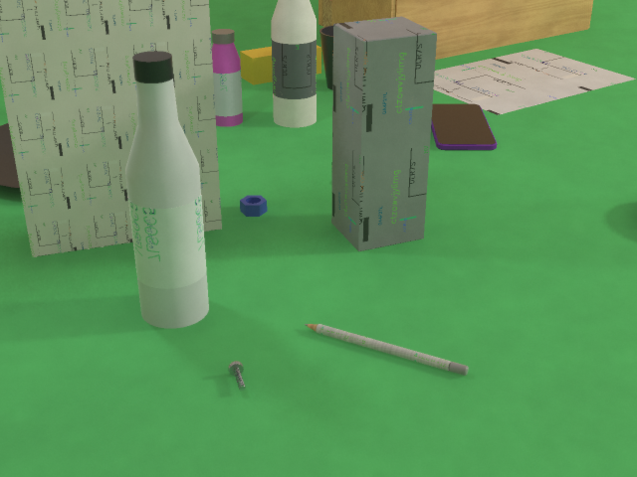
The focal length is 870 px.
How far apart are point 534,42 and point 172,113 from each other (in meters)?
1.044

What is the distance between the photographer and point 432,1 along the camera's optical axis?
1.409 m

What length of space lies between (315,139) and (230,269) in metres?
0.352

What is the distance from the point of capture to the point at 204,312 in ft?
2.495

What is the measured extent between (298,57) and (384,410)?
2.005 ft

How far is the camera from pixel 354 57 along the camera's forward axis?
79.1 cm

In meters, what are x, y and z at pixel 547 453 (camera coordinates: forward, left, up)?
(0.609, -0.161, -0.151)

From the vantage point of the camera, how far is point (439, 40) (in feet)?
4.757

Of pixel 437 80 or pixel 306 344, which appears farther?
pixel 437 80

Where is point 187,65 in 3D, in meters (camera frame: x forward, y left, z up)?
(0.820, 0.124, 0.165)

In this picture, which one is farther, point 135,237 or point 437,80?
point 437,80

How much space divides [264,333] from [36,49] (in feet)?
1.066

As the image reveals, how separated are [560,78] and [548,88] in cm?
6.3

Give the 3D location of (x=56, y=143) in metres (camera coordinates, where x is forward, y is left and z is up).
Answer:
(0.813, 0.247, 0.090)

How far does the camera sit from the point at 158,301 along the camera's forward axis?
73.5 centimetres

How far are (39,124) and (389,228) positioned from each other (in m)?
0.350

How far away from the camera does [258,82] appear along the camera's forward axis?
1345 millimetres

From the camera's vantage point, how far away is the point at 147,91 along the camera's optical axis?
0.663 meters

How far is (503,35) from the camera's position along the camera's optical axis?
1.524 m

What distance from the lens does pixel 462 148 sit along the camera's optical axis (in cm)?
110.2
